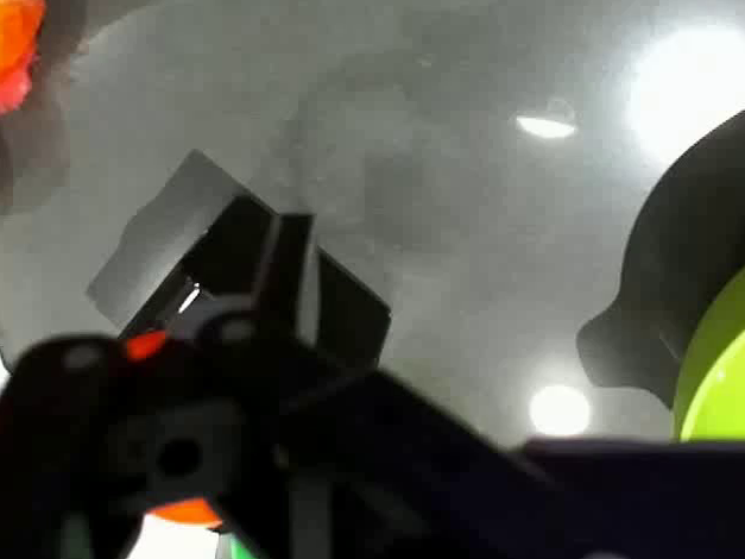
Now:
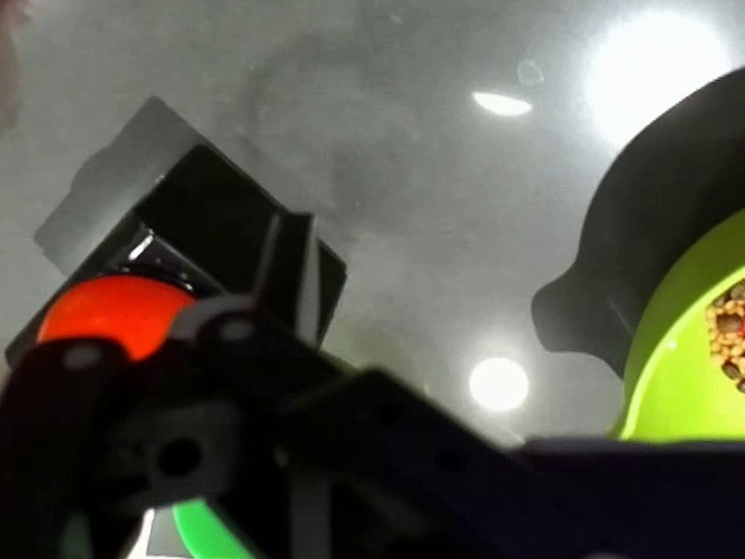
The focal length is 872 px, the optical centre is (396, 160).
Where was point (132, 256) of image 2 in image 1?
[180, 309]
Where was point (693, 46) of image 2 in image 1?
[724, 74]
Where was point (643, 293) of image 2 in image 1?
[689, 327]
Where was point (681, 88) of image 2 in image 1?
[714, 117]
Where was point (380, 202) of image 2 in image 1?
[419, 244]
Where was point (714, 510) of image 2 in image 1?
on the gripper
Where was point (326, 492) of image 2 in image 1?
on the gripper
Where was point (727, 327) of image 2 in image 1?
out of view
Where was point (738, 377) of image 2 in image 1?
out of view
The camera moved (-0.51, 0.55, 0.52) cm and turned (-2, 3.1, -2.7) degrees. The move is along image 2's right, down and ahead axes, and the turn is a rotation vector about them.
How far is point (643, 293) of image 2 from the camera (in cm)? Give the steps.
Match in image 1: (689, 327)
Lens distortion: small
Corrected for the turn = (689, 327) rotated by (2, -3.1, 2.7) degrees = (629, 305)
Disparity in x = 629 - 643 = -14 px
Pixels from centre = 629 - 396 = 233 px
Depth = (focal length * move right - pixels from centre * move ahead) / disparity = (872 * (-0.51) - 233 * 0.52) / (-14) = (-444.72 - 121.16) / (-14) = -565.88 / (-14) = 40.4 cm
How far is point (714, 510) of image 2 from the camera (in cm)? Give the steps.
Match in image 1: it moves with the camera, so can't triangulate
Estimated depth ≈ 8.7 cm
